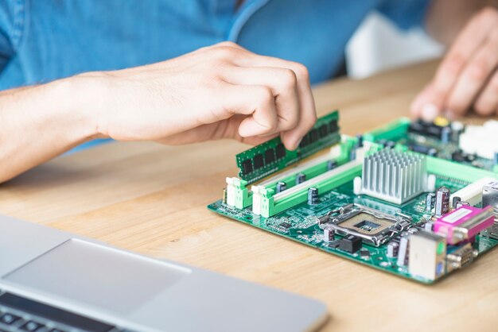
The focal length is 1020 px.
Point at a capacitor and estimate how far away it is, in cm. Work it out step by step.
Position in the image: (442, 201)
Edges: (440, 216), (444, 187)
Apparent size = sqrt((444 - 440)^2 + (216 - 187)^2) = 29 px
Physical size ≈ 2.1 cm
Depth = focal length * physical size / apparent size = 1020 * 2.1 / 29 = 73.9 cm
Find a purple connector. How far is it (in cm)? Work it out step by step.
Position in the image: (464, 223)
Edges: (435, 232), (492, 214)
Apparent size = sqrt((492 - 435)^2 + (232 - 214)^2) = 60 px
Physical size ≈ 3.9 cm
Depth = focal length * physical size / apparent size = 1020 * 3.9 / 60 = 66.3 cm
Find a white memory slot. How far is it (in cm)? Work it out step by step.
Position in the image: (316, 162)
Edges: (259, 183), (371, 144)
Apparent size = sqrt((371 - 259)^2 + (183 - 144)^2) = 119 px
Physical size ≈ 9.4 cm
Depth = focal length * physical size / apparent size = 1020 * 9.4 / 119 = 80.6 cm
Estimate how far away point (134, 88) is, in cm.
75.9
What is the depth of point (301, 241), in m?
0.691
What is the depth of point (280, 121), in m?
0.762
